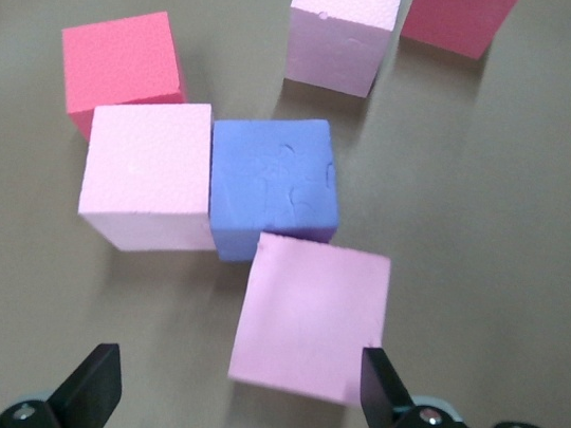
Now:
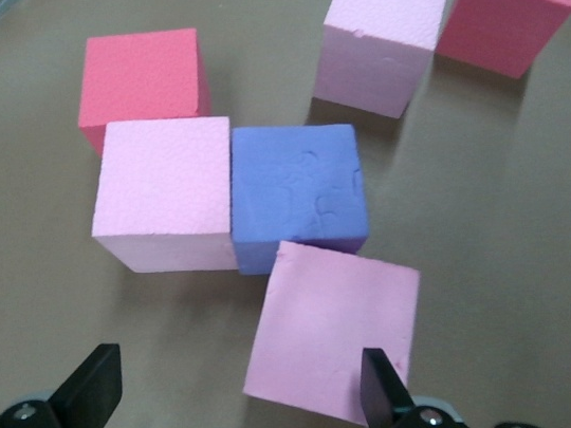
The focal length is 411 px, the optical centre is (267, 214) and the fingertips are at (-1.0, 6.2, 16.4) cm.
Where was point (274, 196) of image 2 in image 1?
[251, 186]
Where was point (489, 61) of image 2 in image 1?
[449, 43]
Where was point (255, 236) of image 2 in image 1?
[232, 223]
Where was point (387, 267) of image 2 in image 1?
[360, 256]
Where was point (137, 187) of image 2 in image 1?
[123, 168]
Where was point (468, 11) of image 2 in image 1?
out of view
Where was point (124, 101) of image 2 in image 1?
[107, 86]
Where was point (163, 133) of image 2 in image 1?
[148, 118]
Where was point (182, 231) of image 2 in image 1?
[163, 211]
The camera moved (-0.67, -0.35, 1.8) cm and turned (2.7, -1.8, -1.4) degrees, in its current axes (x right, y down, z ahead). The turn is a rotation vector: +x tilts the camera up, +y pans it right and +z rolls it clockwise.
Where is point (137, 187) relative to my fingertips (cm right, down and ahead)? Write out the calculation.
In image 1: (123, 168)
Lens distortion: small
Corrected for the turn = (123, 168) rotated by (-2.7, 1.8, 1.4) degrees = (139, 185)
Disparity in x = 139 - 137 = 2 px, too small to triangulate
Depth ≈ 18.8 cm
Right of the camera = (x - centre x) × depth / focal length = (137 - 267) × 18.8 / 411 = -5.9 cm
Down from the camera = (y - centre y) × depth / focal length = (187 - 214) × 18.8 / 411 = -1.2 cm
Offset = (right, down, depth) - fingertips = (-5.9, -1.2, 18.8) - (-1.0, 6.2, 16.4) = (-4.9, -7.4, 2.4) cm
Would the fingertips close on that exact spot? no
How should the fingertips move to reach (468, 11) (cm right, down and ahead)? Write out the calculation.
In image 1: out of view, so can't triangulate
Depth ≈ 25.2 cm
Right of the camera ≈ 12.5 cm
Down from the camera ≈ -12.6 cm
Offset = (right, down, depth) - fingertips = (12.5, -12.6, 25.2) - (-1.0, 6.2, 16.4) = (13.5, -18.8, 8.8) cm
Would the fingertips close on that exact spot? no
